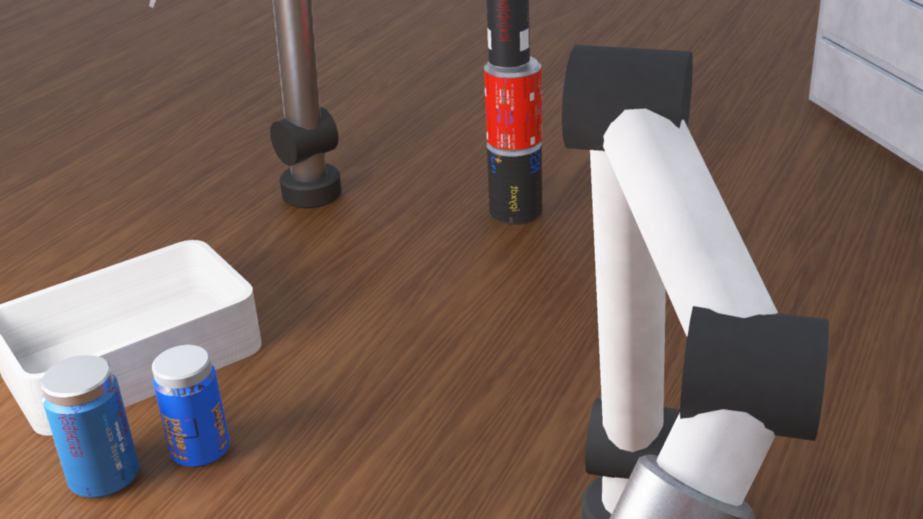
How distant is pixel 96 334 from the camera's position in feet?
4.402

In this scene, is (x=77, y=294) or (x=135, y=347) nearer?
(x=135, y=347)

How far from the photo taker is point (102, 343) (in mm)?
1324

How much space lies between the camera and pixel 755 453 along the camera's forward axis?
0.605 metres

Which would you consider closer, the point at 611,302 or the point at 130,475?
the point at 611,302

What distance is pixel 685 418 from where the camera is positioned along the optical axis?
61.8cm

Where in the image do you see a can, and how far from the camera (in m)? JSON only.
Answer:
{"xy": [513, 107], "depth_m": 1.434}

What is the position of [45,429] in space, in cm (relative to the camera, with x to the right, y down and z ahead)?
(-44.0, 18.1, 118.3)

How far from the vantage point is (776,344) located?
0.593 metres

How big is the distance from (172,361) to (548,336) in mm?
435

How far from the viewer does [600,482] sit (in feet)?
3.395

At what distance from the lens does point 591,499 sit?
1.016 m

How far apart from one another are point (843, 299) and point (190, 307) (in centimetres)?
79.3

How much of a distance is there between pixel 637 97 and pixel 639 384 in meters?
0.284

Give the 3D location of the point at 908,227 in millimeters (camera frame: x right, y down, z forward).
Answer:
(588, -42, 1472)

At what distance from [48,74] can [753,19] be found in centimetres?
135.3

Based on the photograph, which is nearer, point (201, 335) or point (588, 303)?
point (201, 335)

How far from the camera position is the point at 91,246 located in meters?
1.531
